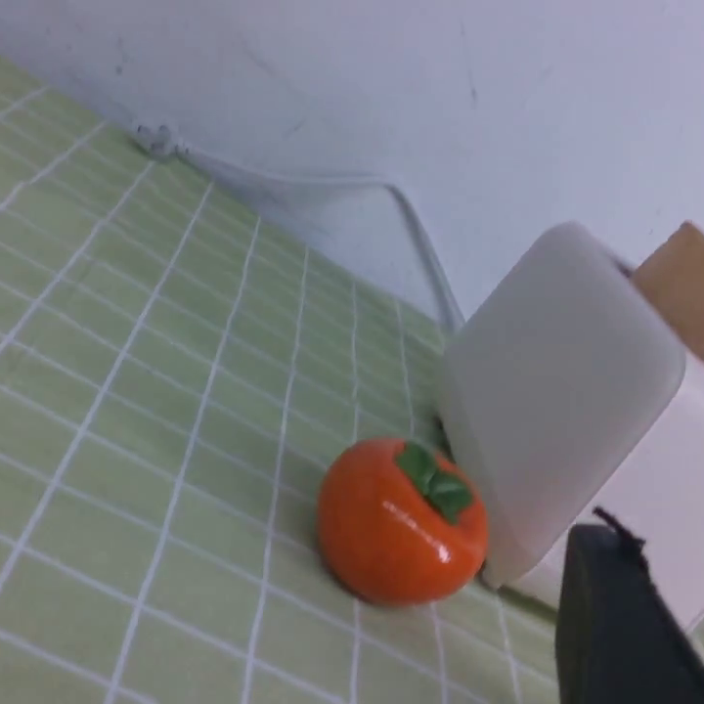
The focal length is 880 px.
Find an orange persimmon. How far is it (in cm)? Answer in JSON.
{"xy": [402, 514], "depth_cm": 38.8}
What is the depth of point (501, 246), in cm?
81.2
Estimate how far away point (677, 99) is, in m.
0.751
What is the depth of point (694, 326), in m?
0.492
